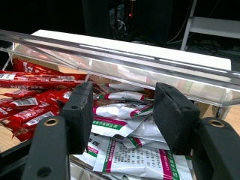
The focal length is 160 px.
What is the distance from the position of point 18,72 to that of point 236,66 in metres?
1.895

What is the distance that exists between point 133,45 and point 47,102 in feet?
0.395

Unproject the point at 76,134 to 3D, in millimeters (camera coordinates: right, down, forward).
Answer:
(-20, 20, 74)

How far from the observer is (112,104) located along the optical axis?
173 millimetres

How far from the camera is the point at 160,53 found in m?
0.185

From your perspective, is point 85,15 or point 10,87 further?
point 85,15

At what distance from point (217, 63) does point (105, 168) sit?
0.481 ft

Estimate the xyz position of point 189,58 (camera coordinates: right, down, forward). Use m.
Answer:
(0.073, -0.033, 0.175)

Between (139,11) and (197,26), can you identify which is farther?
(139,11)

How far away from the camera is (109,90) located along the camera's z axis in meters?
0.199

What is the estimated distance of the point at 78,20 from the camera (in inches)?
55.85

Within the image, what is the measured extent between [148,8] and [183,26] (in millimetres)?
459

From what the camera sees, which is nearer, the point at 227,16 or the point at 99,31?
the point at 99,31

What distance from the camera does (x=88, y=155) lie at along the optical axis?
153 millimetres

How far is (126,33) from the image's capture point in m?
1.990

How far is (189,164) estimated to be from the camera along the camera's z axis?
0.495 ft

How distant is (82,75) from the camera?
0.212m
